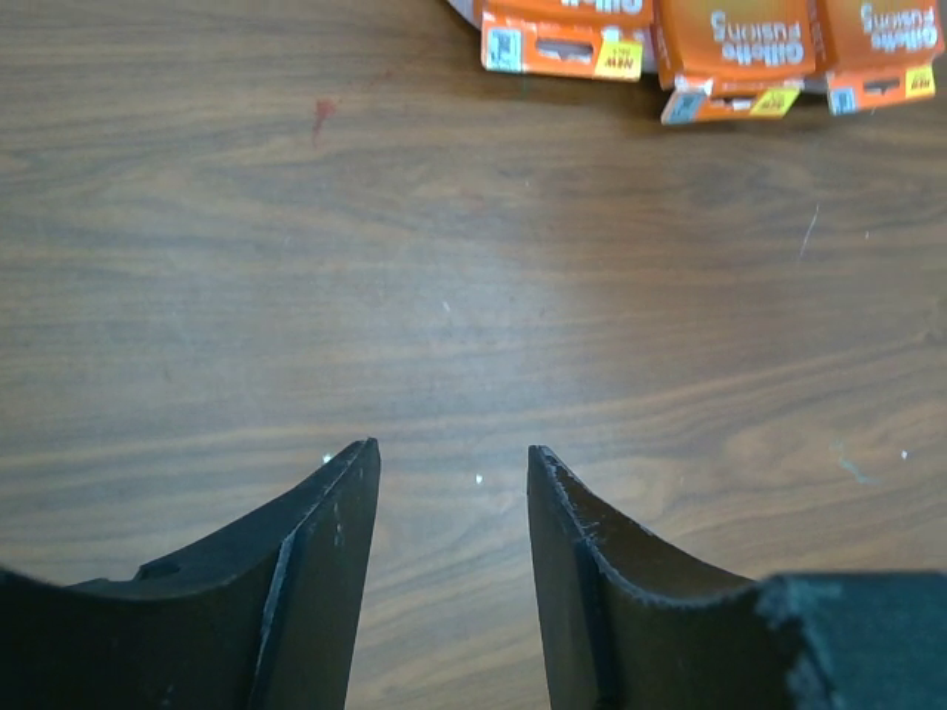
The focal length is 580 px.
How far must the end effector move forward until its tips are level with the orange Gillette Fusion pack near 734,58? The forward distance from the fingertips along the gripper's pointing direction to the orange Gillette Fusion pack near 734,58 is 10.9 inches.
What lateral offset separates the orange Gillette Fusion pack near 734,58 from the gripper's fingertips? The left-right offset of the orange Gillette Fusion pack near 734,58 with respect to the end effector is 6.2 inches right.
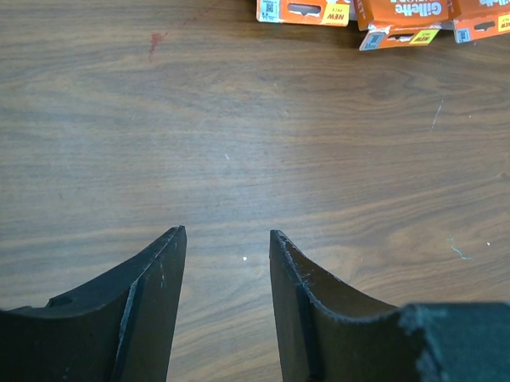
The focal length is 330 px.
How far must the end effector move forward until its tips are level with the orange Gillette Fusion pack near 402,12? The forward distance from the fingertips along the gripper's pointing direction to the orange Gillette Fusion pack near 402,12 is 10.4 inches.
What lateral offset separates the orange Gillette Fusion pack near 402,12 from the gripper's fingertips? The left-right offset of the orange Gillette Fusion pack near 402,12 with respect to the end effector is 6.7 inches right.
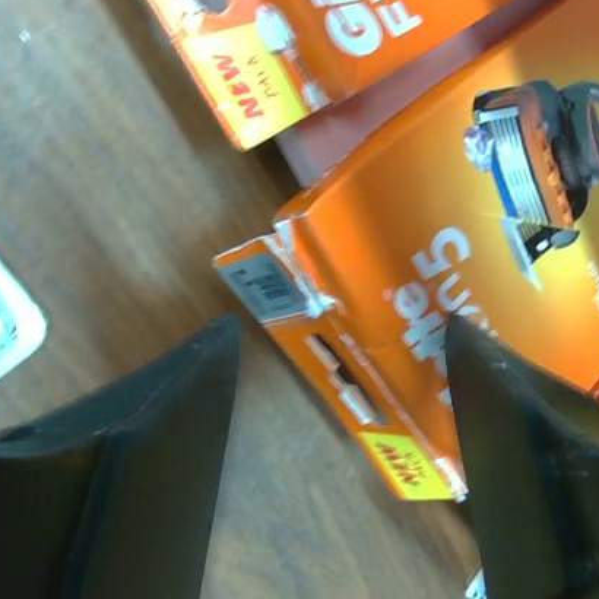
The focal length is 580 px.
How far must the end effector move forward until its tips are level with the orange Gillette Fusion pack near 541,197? The forward distance from the fingertips along the gripper's pointing direction to the orange Gillette Fusion pack near 541,197 is 1.3 inches.
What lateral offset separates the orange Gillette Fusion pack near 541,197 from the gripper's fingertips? The left-right offset of the orange Gillette Fusion pack near 541,197 with respect to the end effector is 2.2 inches right.
